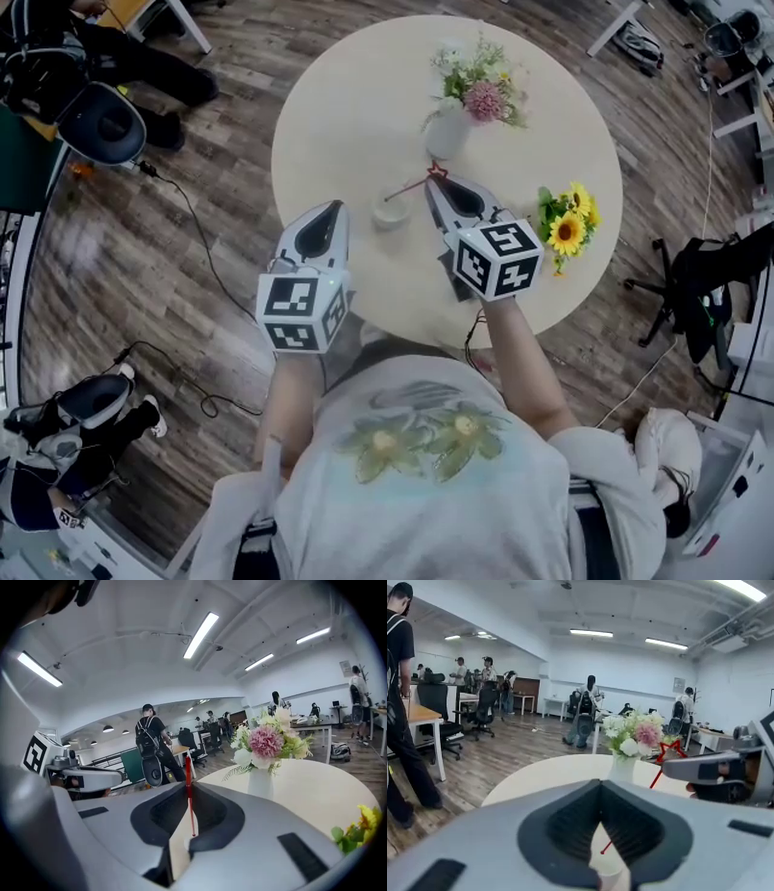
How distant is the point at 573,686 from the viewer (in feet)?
15.529

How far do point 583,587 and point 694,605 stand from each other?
2.397 meters

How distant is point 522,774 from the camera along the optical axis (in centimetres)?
62.6

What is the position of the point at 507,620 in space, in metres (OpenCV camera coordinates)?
(-1.686, -2.385, 2.391)

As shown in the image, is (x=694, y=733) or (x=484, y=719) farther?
(x=694, y=733)

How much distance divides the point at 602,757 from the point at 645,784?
1.057ft

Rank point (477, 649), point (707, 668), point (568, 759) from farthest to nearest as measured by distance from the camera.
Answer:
point (477, 649)
point (707, 668)
point (568, 759)

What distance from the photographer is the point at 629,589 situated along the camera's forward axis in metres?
1.855

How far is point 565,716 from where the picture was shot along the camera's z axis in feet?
16.249

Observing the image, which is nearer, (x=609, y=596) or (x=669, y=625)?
(x=609, y=596)

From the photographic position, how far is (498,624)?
224.9 cm

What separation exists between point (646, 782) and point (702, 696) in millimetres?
4667

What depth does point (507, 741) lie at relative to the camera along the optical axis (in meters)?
2.686

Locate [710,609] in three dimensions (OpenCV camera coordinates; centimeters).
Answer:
(259.2, -245.7, 150.0)

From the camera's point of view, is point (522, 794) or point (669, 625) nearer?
point (522, 794)

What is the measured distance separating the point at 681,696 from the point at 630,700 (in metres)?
1.984

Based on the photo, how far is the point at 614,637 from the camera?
3.794 metres

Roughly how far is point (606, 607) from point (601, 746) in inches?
132.04

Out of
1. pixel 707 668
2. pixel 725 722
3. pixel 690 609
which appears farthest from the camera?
pixel 707 668

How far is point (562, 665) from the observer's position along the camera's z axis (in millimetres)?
4604

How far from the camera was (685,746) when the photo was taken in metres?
3.158

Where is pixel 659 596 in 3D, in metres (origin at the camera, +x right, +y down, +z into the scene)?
(1.506, -2.703, 1.772)

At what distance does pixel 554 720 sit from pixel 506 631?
2.900 metres
